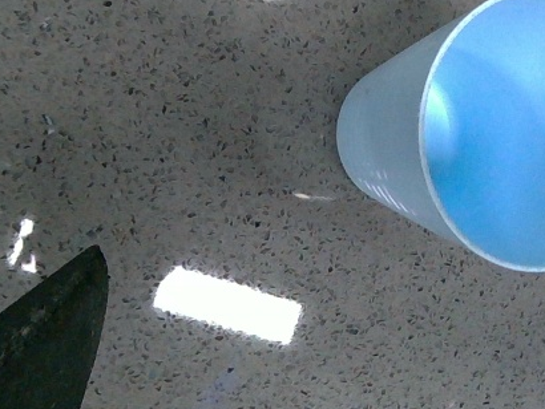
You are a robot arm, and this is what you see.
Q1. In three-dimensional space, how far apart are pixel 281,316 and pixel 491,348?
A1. About 10.5cm.

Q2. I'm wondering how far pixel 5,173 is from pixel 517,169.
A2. About 18.0cm.

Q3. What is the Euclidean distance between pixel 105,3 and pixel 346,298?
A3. About 14.8cm.

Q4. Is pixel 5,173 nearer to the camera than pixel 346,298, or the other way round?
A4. Pixel 5,173.

